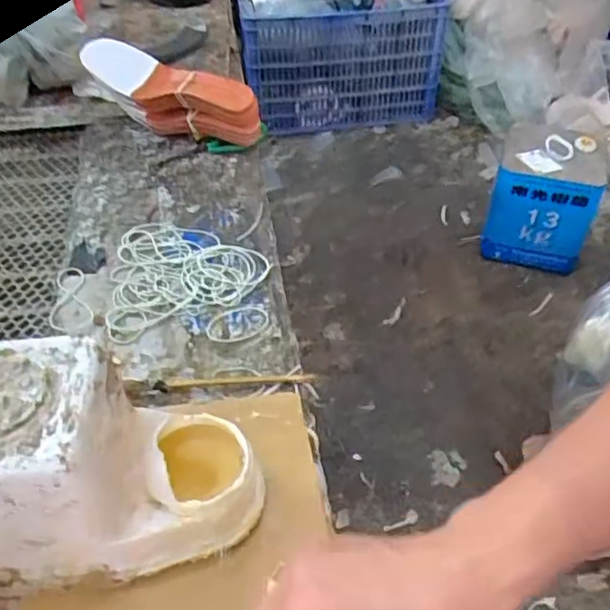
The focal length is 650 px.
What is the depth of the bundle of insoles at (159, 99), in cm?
86.2
